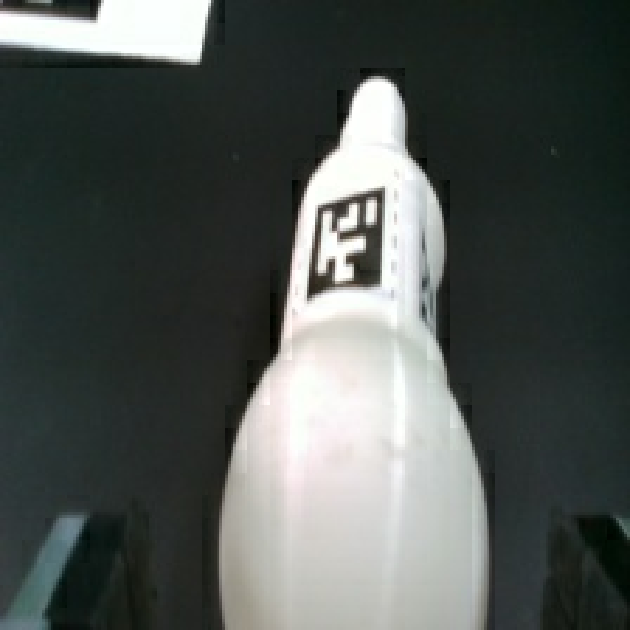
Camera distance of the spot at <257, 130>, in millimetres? 180mm
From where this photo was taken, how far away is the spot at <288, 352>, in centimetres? 9.8cm
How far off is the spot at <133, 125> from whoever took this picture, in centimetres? 18.1cm
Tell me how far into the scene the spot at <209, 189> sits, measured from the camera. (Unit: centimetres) 17.1cm
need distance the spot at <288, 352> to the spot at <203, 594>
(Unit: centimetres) 5.6cm
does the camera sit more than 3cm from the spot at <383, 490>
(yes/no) Yes
